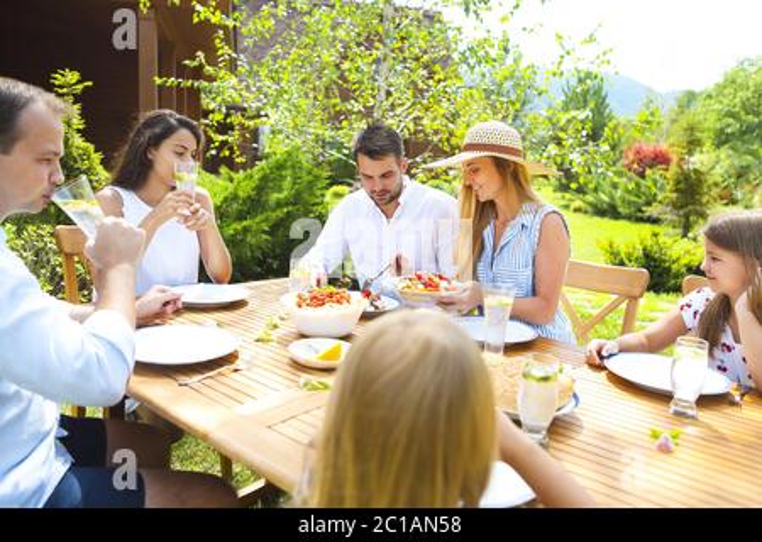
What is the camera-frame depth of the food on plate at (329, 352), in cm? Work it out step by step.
Edges: (320, 359), (342, 343)
True size across the view: about 8.5 cm
Size in the image = sqrt((342 - 320)^2 + (359 - 343)^2) = 27 px
Focal length: about 590 px
Depth = focal length * true size / size in the image = 590 * 8.5 / 27 = 185.7 cm
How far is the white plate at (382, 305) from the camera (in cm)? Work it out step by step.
Edges: (361, 317), (399, 303)
True size across the view: about 17.0 cm
Size in the image = sqrt((399 - 361)^2 + (317 - 303)^2) = 40 px
Depth = focal length * true size / size in the image = 590 * 17.0 / 40 = 250.8 cm
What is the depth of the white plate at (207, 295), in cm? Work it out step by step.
Edges: (174, 289), (248, 289)
True size across the view: about 32.5 cm
Size in the image = 248 - 174 = 74 px
Depth = focal length * true size / size in the image = 590 * 32.5 / 74 = 259.1 cm
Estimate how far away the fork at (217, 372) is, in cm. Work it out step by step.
Edges: (179, 386), (248, 362)
True size across the view: about 22.0 cm
Size in the image = sqrt((248 - 179)^2 + (386 - 362)^2) = 73 px
Depth = focal length * true size / size in the image = 590 * 22.0 / 73 = 177.8 cm
